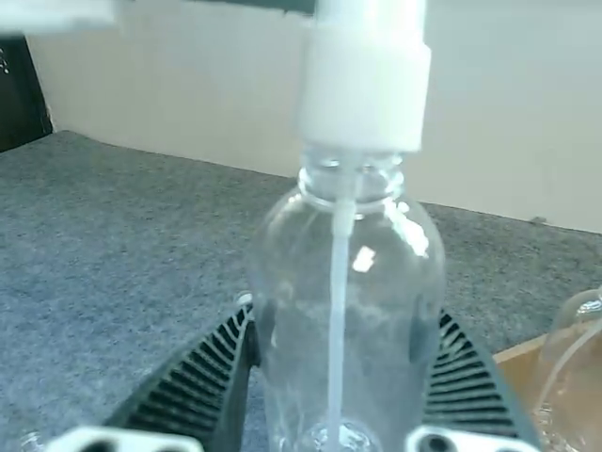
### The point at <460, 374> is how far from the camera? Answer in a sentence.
Looking through the camera, the point at <460, 374> is about 3.6 inches away.

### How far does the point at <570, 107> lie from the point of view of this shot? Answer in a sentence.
By my estimate, the point at <570, 107> is 14.8 inches from the camera.

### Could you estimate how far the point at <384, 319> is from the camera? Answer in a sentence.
The distance between the lens and the point at <384, 319> is 3.7 inches.

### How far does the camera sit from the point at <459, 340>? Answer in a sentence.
The point at <459, 340> appears at a camera distance of 4.0 inches.

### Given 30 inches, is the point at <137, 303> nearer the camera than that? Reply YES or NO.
YES

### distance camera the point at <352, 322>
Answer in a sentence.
In this image, the depth of the point at <352, 322> is roughly 3.7 inches.

